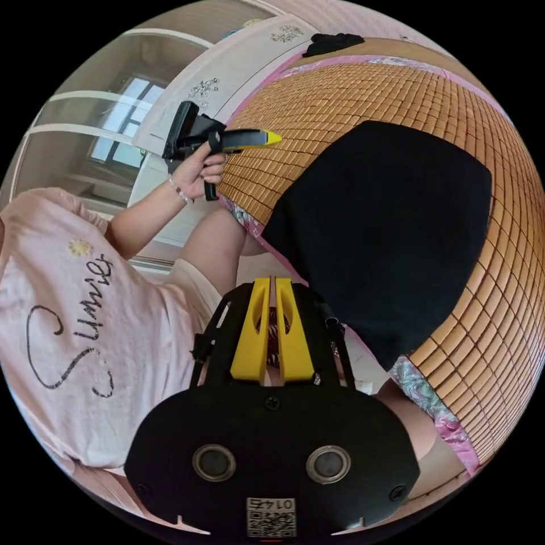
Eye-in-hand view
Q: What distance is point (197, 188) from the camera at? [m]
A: 0.242 meters
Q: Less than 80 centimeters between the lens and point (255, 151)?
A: yes
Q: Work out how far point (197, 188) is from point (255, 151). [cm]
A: 21.4 centimeters
